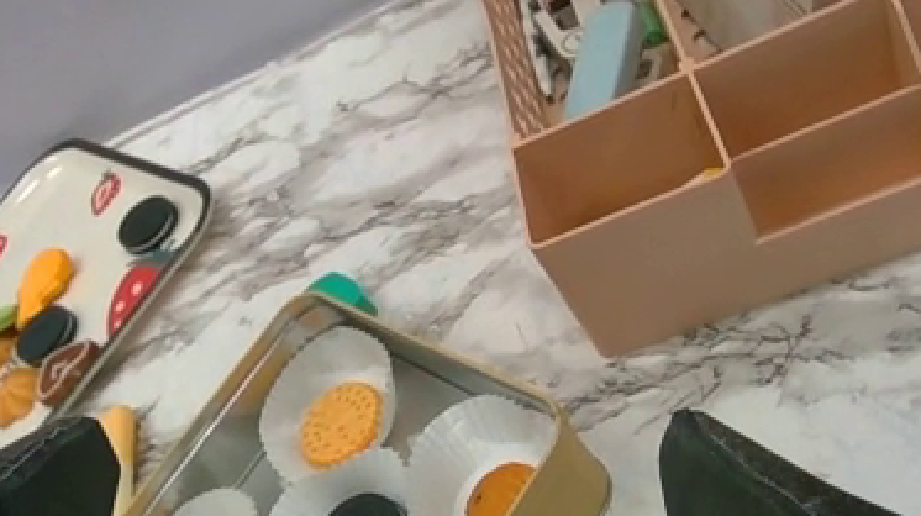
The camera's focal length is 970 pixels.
[request] Does nudging the orange cookie located at (339, 428) toward the left edge of the picture mean closing in on the tan cookie located at (487, 490) sideways?
[reply] No
[request] Rotate this picture by 180°. Which side is the orange cookie located at (339, 428) on relative to the tan cookie located at (487, 490), right or left?
[reply] Right
